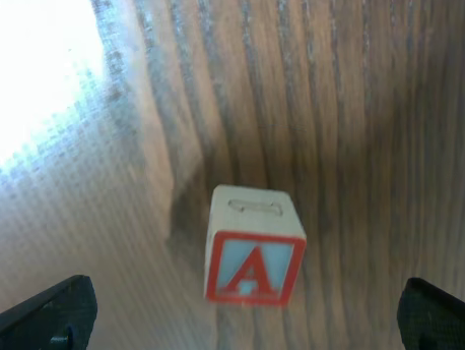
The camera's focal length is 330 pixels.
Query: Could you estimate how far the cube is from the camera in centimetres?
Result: 10.5
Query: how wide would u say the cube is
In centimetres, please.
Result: 3.1
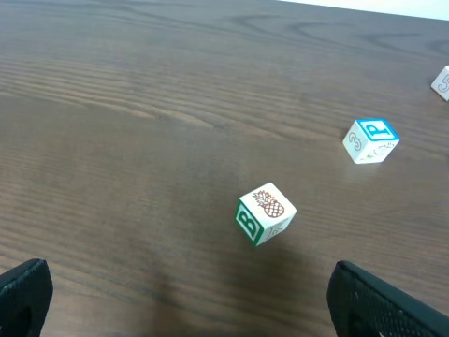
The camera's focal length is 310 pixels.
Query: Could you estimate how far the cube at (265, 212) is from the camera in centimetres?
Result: 21.3
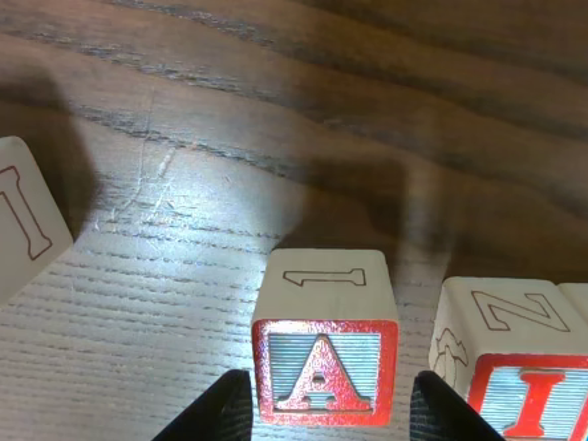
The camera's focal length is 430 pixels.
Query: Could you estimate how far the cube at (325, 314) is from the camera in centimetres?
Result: 8.8
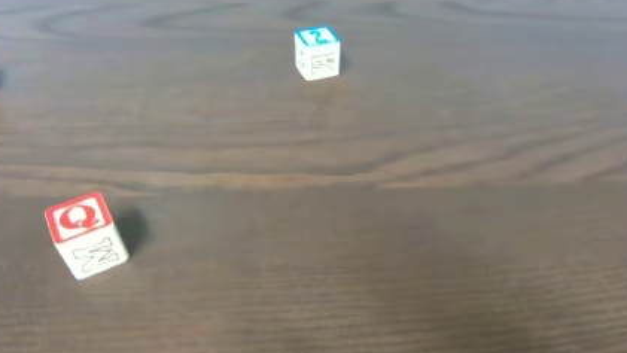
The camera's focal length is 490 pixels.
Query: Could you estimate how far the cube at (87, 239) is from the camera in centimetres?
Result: 25.3
